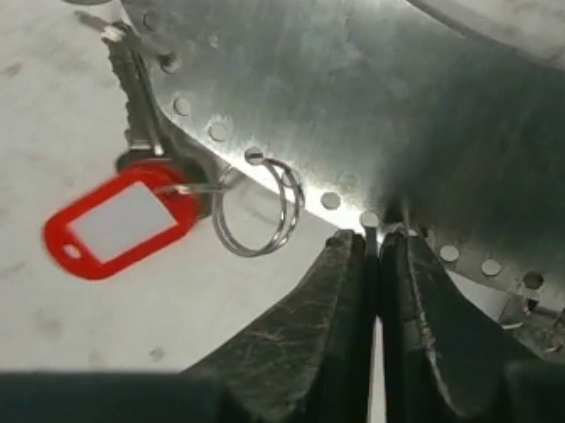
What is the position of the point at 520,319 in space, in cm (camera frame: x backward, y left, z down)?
(-17.1, -5.7, 2.6)

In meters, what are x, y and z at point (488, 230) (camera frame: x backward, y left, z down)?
(-0.160, -0.046, 0.004)

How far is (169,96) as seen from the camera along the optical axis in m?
0.171

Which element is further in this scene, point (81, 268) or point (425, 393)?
point (81, 268)

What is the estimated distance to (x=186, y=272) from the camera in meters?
0.202

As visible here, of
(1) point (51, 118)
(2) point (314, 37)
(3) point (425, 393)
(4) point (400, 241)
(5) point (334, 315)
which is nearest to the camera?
(3) point (425, 393)

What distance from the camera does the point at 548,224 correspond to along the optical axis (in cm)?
15.8

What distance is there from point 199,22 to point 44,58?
44mm

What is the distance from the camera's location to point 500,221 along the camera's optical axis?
6.27 inches

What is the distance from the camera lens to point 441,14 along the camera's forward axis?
0.480 feet

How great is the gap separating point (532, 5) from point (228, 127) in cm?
7.2

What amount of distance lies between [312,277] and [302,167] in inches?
2.13

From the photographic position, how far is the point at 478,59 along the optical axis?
0.147 metres

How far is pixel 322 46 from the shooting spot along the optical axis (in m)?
0.156

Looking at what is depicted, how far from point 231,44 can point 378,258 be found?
58 mm

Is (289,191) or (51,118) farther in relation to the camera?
(51,118)

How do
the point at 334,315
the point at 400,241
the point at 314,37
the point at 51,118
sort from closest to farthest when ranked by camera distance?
1. the point at 334,315
2. the point at 400,241
3. the point at 314,37
4. the point at 51,118

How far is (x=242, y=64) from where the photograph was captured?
163mm

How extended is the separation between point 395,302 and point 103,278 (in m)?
0.117

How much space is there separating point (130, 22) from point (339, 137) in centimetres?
5.3

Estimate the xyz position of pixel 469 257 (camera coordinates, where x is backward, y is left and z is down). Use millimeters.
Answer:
(-164, -43, 10)

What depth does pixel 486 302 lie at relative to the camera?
0.569ft

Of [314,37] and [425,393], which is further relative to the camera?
[314,37]
